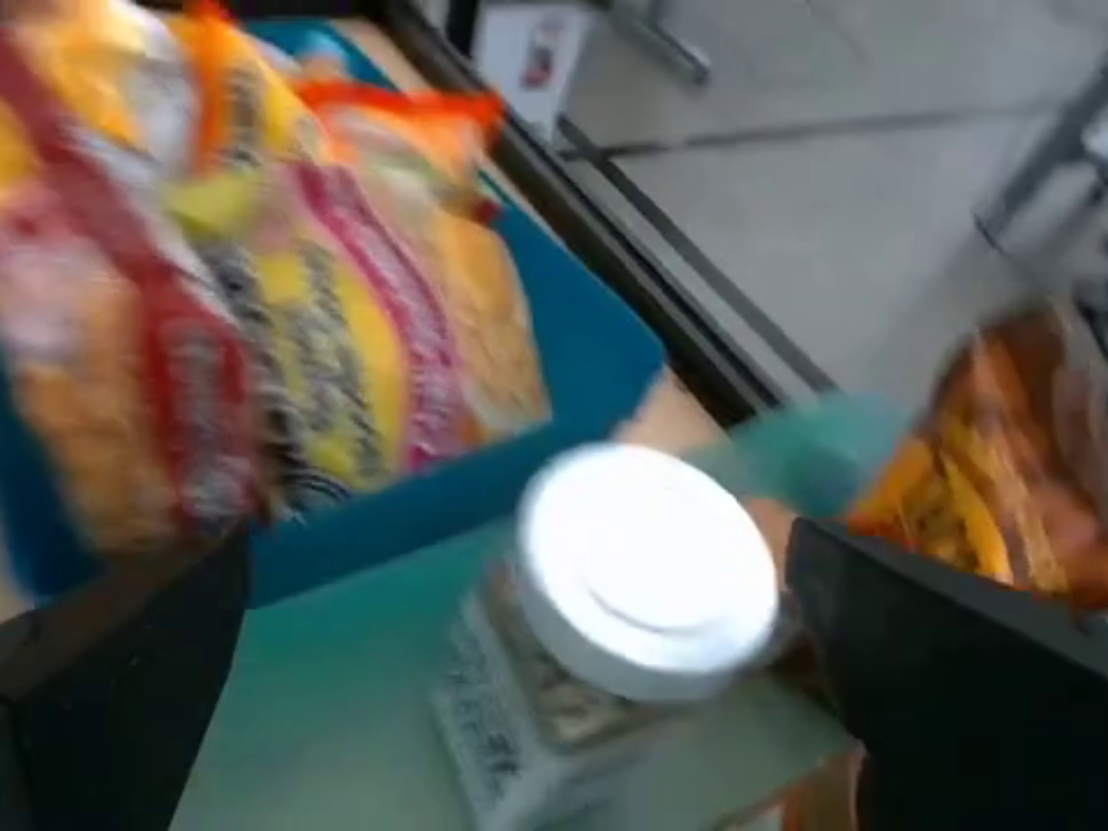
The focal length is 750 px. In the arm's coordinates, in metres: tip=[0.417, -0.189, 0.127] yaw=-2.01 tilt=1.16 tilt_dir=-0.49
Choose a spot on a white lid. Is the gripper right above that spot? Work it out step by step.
White lid: at (647, 569)
Going straight down, the gripper lands at: (465, 711)
Offset right in the picture ≈ 0.025 m
Offset up in the picture ≈ 0.007 m
Picture right, in the arm's axes = (cos(yaw), sin(yaw)) = (cos(-2.01), sin(-2.01)) = (-0.425, -0.905)
Picture up, in the arm's axes = (-sin(yaw), cos(yaw)) = (0.905, -0.425)
Move = offset right × picture right + offset up × picture up = 0.025 × (-0.425, -0.905) + 0.007 × (0.905, -0.425) = (-0.004, -0.026) m
Target = tip + move = (0.417, -0.189) + (-0.004, -0.026) = (0.413, -0.215) m
Distance to move = √((-0.004)² + (-0.026)²) = 0.026 m
Lined up (within 0.02 m)? 0.026 ≥ 0.02, so no
